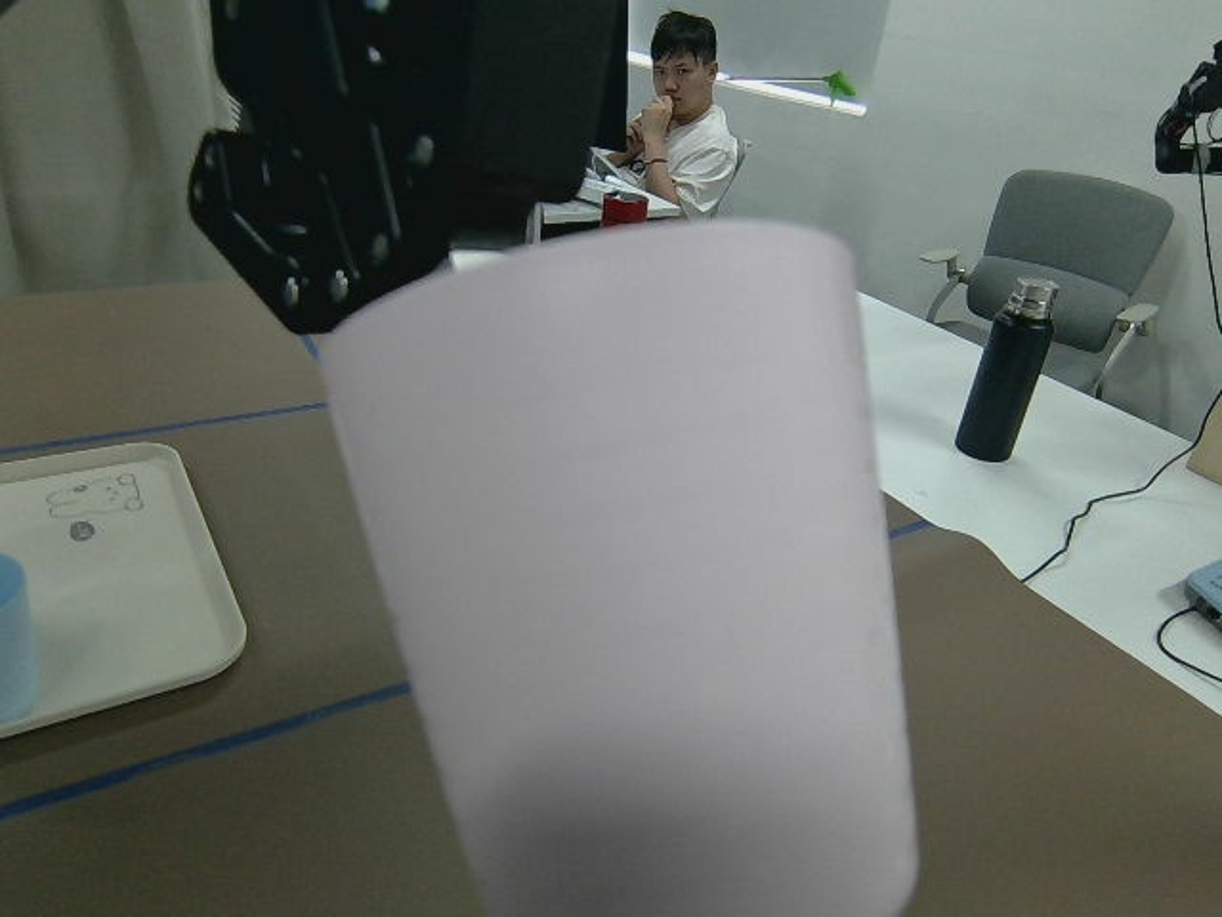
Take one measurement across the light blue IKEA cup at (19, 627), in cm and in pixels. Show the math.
True size ~ 8.7 cm
Edges: (19, 564), (19, 717)
Apparent size = 717 - 564 = 153 px
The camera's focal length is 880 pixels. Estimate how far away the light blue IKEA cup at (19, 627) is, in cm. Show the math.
Depth = focal length * true size / apparent size = 880 * 8.7 / 153 = 50.0 cm
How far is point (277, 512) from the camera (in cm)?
70.4
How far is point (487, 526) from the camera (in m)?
0.14
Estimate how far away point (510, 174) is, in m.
0.17
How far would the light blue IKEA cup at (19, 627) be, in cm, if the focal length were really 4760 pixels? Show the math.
Depth = focal length * true size / apparent size = 4760 * 8.7 / 153 = 270.7 cm
